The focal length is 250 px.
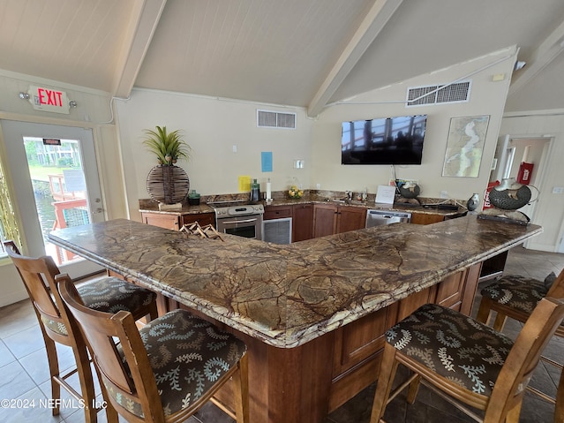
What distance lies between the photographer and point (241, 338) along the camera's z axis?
44.8 inches

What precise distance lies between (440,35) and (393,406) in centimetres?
373

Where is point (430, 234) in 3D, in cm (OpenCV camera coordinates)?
(103, 16, 171)

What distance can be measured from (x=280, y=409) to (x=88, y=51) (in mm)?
3451

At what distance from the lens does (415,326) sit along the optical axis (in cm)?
112

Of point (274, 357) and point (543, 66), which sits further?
point (543, 66)

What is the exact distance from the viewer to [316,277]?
1.03 meters

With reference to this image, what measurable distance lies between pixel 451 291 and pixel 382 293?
1.32 metres

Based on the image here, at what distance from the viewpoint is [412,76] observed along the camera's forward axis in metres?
3.65

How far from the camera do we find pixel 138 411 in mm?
803

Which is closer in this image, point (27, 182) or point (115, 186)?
point (27, 182)

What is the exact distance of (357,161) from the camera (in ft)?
13.7

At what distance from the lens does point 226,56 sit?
9.94ft

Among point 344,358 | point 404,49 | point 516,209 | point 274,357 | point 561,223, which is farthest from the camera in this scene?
point 561,223

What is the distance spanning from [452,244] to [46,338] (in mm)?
2440

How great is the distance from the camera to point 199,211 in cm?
325

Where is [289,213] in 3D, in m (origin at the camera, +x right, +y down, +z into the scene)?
(0.13, 0.03, 4.08)

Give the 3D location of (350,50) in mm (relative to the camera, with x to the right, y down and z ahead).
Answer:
(855, -1993, 3063)

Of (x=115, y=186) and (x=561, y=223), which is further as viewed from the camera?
(x=561, y=223)

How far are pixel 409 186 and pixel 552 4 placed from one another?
223 centimetres

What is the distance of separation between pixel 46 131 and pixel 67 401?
8.74 ft

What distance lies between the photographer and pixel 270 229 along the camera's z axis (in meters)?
3.90

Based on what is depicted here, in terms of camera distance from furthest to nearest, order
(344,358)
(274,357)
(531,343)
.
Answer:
(344,358) → (274,357) → (531,343)
